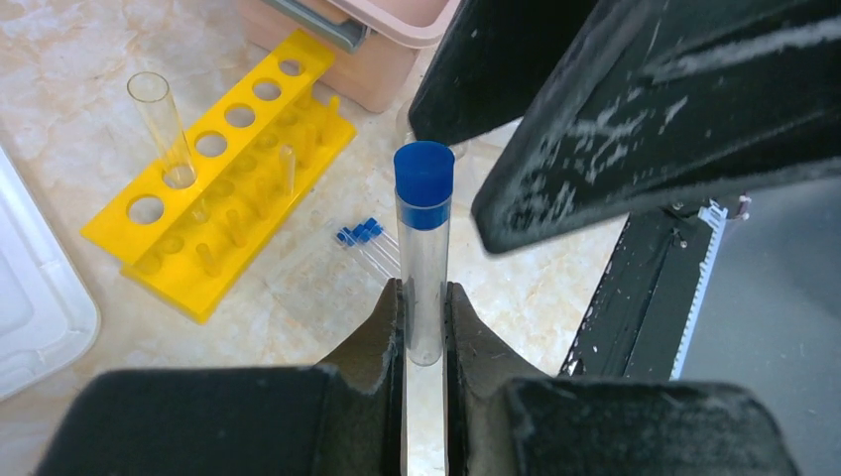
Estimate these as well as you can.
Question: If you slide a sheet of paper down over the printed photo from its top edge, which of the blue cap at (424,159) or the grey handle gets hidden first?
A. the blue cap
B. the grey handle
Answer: B

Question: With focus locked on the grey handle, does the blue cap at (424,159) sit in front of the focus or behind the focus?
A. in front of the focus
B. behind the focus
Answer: A

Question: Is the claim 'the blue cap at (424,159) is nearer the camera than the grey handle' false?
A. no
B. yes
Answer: A

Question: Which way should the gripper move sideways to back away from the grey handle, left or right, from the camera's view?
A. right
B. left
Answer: A

